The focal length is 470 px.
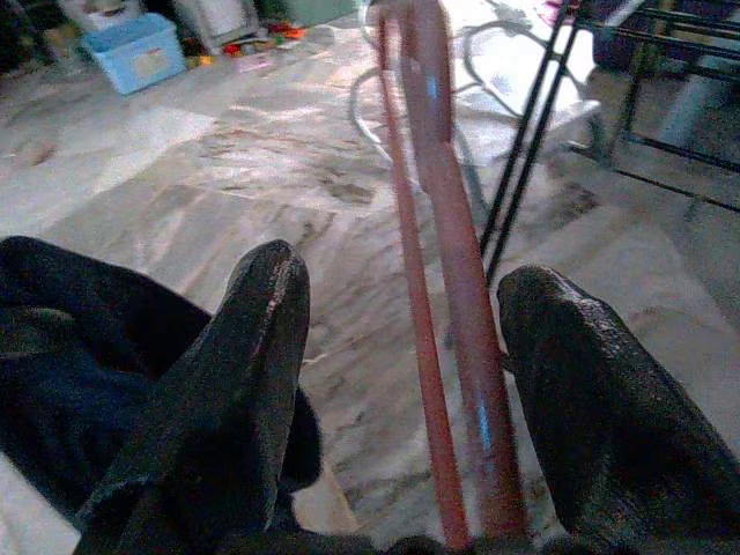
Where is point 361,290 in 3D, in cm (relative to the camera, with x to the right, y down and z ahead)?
(-1.9, 3.7, 100.2)

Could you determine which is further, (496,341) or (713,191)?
(713,191)

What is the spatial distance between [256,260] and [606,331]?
0.197ft

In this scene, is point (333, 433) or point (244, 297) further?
point (333, 433)

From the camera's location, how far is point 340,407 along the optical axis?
845 millimetres

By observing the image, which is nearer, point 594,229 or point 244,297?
point 244,297

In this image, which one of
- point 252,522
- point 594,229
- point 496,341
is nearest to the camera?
point 252,522

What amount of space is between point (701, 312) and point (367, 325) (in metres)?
0.644

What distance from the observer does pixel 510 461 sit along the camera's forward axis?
87mm

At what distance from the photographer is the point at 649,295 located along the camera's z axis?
921mm

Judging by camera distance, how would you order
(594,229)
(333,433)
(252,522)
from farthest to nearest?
(594,229) → (333,433) → (252,522)

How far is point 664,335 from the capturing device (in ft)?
2.857

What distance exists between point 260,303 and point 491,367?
0.163 feet

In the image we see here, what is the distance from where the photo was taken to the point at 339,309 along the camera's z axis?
0.978 metres

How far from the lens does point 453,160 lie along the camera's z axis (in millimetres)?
127

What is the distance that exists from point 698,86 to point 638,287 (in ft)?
1.710

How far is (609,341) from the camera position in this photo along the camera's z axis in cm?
6.7

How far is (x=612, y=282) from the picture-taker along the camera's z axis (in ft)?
3.106

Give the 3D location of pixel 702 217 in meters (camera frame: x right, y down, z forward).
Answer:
(0.731, -0.123, 1.021)

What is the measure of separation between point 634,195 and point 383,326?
67.5cm

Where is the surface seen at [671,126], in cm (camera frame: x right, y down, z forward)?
(74.2, -36.3, 114.5)

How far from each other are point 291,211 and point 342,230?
15.8cm

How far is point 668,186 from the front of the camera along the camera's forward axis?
108.5cm
